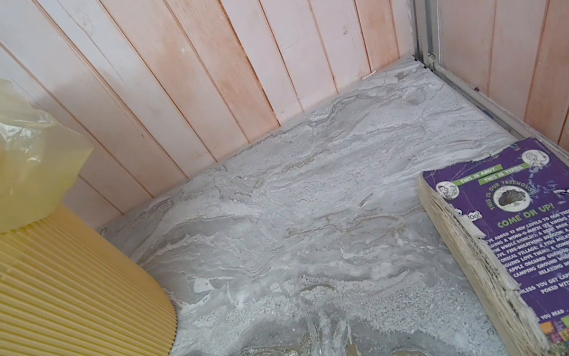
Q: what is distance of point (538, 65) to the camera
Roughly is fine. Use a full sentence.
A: As far as I can tell, point (538, 65) is 37 centimetres from the camera.
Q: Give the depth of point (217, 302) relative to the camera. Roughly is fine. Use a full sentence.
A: The picture puts point (217, 302) at a depth of 39 centimetres.
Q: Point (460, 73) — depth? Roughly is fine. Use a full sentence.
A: Relative to the camera, point (460, 73) sits at a depth of 52 centimetres.
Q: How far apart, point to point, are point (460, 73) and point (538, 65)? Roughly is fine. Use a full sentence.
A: The Euclidean distance from point (460, 73) to point (538, 65) measures 16 centimetres.
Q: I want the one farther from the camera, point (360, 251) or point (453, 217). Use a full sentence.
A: Ranking point (360, 251) and point (453, 217) by depth, the farther comes out as point (360, 251).
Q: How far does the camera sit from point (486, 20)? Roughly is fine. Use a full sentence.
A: The distance between the lens and point (486, 20) is 42 centimetres.
